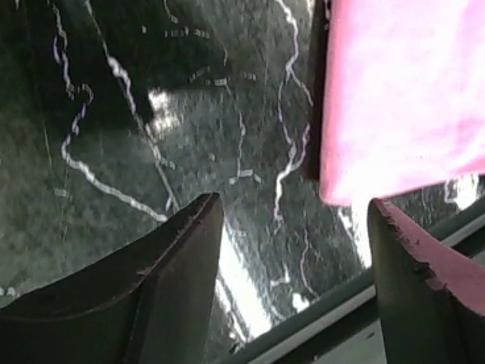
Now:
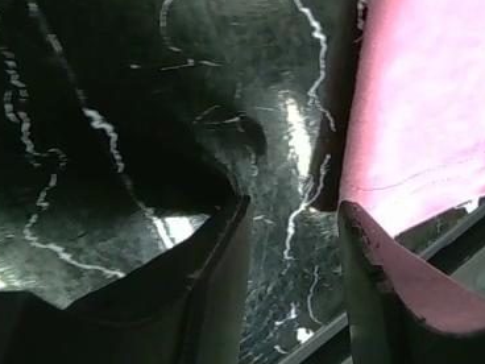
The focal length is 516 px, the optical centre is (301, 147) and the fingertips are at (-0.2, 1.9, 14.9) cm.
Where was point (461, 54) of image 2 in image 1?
[418, 42]
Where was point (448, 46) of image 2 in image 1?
[404, 35]
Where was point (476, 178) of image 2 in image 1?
[450, 160]
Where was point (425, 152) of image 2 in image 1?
[395, 128]
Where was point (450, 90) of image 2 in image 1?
[412, 74]
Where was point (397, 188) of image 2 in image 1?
[370, 158]
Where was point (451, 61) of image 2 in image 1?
[409, 48]
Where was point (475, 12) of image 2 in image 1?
[425, 6]
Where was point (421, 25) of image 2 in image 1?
[374, 13]
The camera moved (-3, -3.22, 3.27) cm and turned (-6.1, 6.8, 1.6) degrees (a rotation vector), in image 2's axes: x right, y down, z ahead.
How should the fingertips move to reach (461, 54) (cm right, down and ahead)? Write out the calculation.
In image 1: (418, 42)
Lens distortion: small
Without the rotation = (418, 42) rotated by (6.1, -6.8, -1.6) degrees = (354, -17)
Parallax in x = 354 - 461 = -107 px
Pixels from centre = 354 - 301 = 53 px
Depth = (focal length * move right - pixels from centre * move ahead) / parallax = (516 * (-3) - 53 * 3.27) / (-107) = (-1548 - 173.31) / (-107) = -1721.31 / (-107) = 16.1 cm
Right of the camera = (x - centre x) * depth / focal length = (461 - 301) * 16.1 / 516 = 5.0 cm
Down from the camera = (y - centre y) * depth / focal length = (54 - 147) * 16.1 / 516 = -2.9 cm
From the fingertips = (right, down, depth) - fingertips = (5.0, -2.9, 16.1) - (-0.2, 1.9, 14.9) = (5.2, -4.8, 1.2) cm
If I closed now, would that point be between the fingertips? no
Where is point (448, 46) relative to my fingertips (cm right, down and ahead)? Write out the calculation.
In image 1: (404, 35)
Lens distortion: small
Without the rotation = (404, 35) rotated by (6.1, -6.8, -1.6) degrees = (340, -24)
Parallax in x = 340 - 448 = -108 px
Pixels from centre = 340 - 301 = 39 px
Depth = (focal length * move right - pixels from centre * move ahead) / parallax = (516 * (-3) - 39 * 3.27) / (-108) = (-1548 - 127.53) / (-108) = -1675.53 / (-108) = 15.5 cm
Right of the camera = (x - centre x) * depth / focal length = (448 - 301) * 15.5 / 516 = 4.4 cm
Down from the camera = (y - centre y) * depth / focal length = (46 - 147) * 15.5 / 516 = -3.0 cm
From the fingertips = (right, down, depth) - fingertips = (4.4, -3.0, 15.5) - (-0.2, 1.9, 14.9) = (4.6, -4.9, 0.6) cm
If I closed now, would that point be between the fingertips? no
